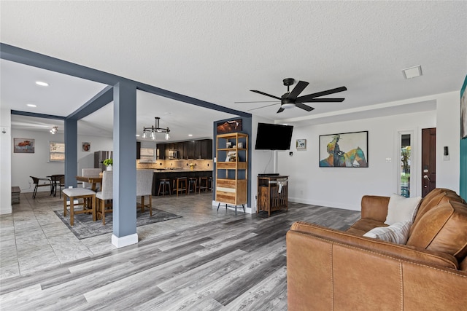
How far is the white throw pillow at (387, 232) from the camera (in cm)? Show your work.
Edges: (363, 234), (406, 243)
Physical span ≈ 28.6 cm
Apparent span = √((406 - 363)² + (243 - 234)²) = 44 px
Focal length ≈ 230 px
Depth = focal length × physical span / apparent span = 230 × 28.6 / 44 = 149.5 cm
